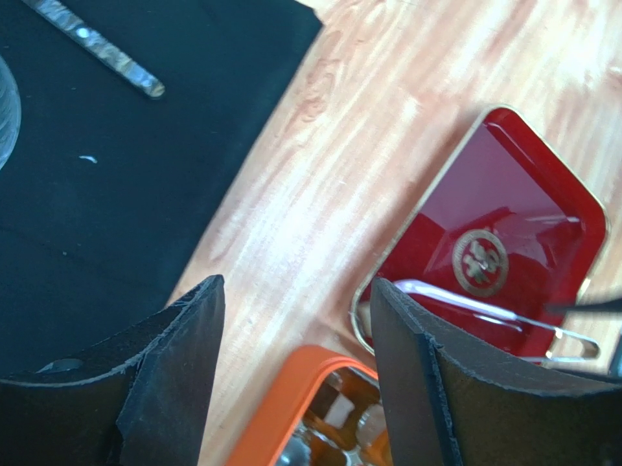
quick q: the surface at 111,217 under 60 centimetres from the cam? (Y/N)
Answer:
Y
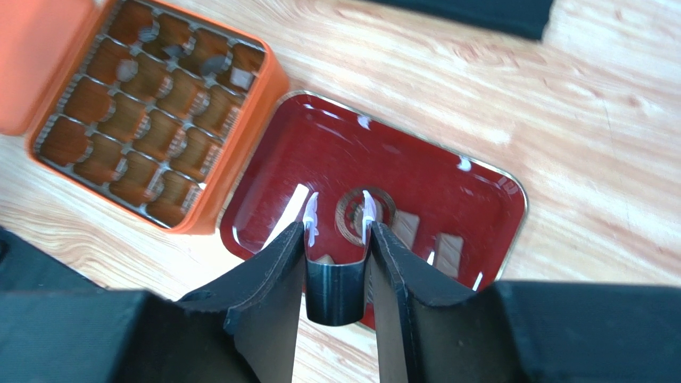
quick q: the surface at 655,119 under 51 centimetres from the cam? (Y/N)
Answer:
Y
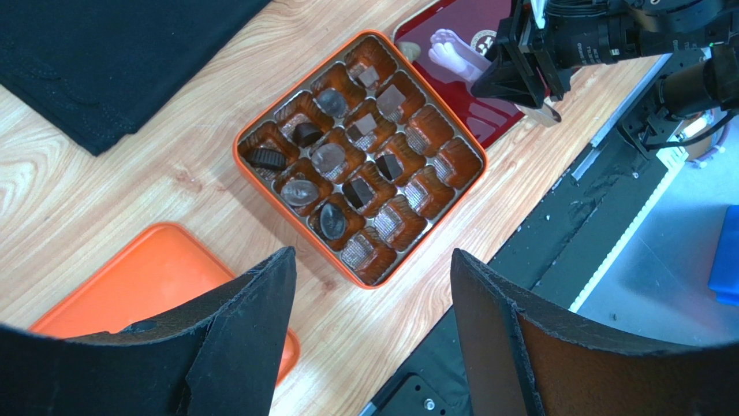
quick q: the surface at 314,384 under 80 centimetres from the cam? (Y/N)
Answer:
Y
